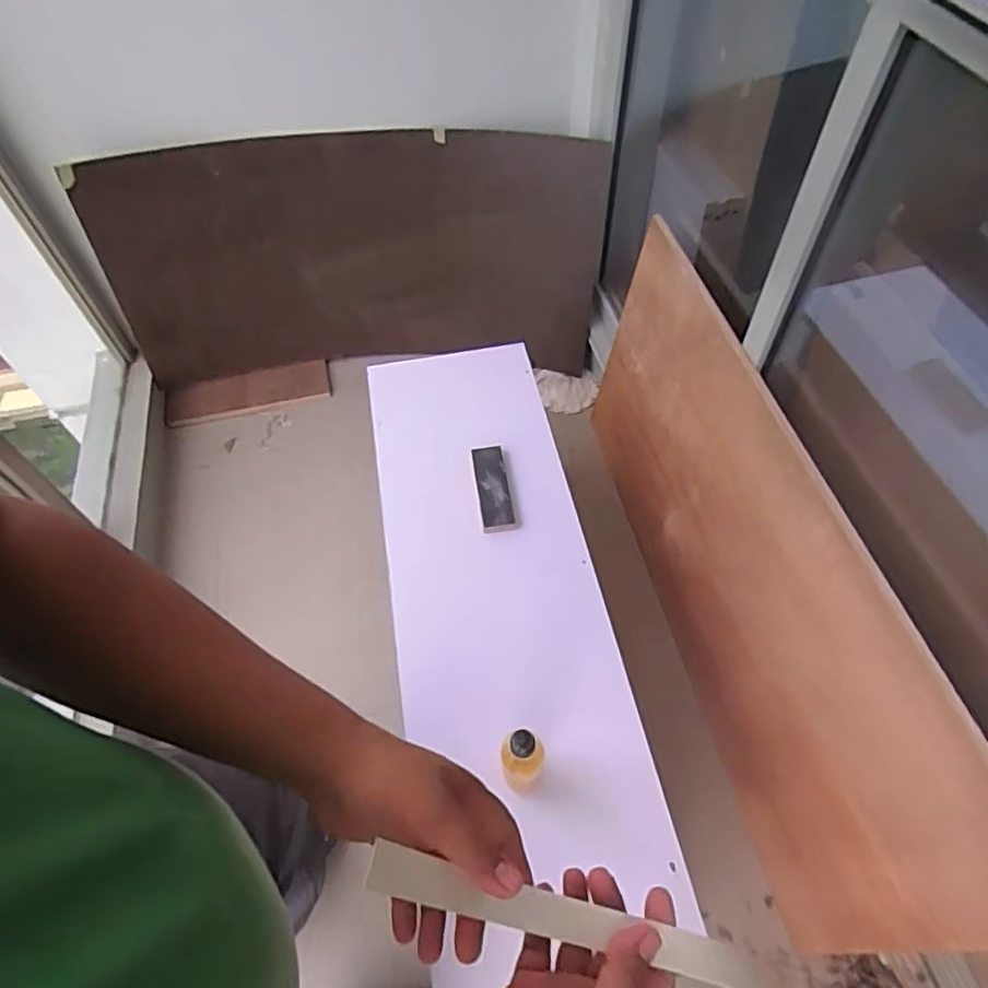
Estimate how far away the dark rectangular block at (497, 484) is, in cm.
120.4
